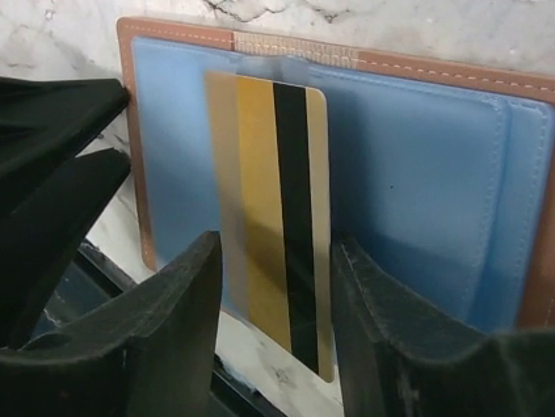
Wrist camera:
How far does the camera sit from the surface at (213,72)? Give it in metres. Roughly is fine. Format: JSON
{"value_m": 0.16}
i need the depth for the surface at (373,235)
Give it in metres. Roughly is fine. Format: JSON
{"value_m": 0.14}
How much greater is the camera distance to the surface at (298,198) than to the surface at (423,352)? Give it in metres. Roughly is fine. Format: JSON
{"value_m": 0.08}
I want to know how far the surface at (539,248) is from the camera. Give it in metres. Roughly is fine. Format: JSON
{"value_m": 0.11}
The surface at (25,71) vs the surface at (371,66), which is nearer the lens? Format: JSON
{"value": "surface at (371,66)"}
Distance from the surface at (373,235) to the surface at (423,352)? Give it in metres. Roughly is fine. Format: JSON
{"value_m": 0.08}
